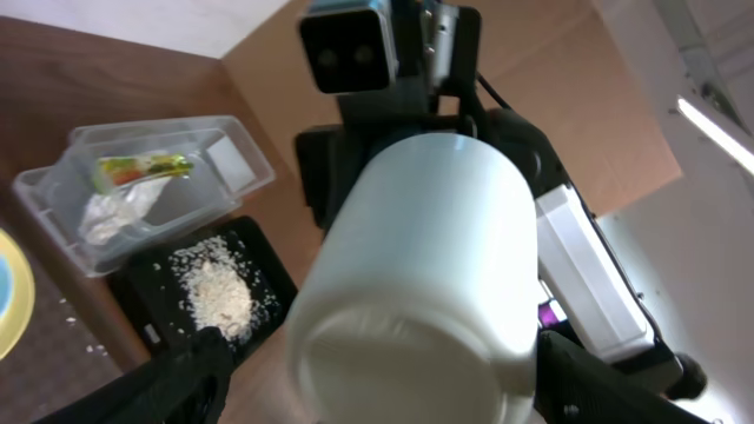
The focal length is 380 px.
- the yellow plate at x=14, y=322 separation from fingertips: 40.3 centimeters
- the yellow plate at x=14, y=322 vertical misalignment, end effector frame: down: 16.1 centimeters
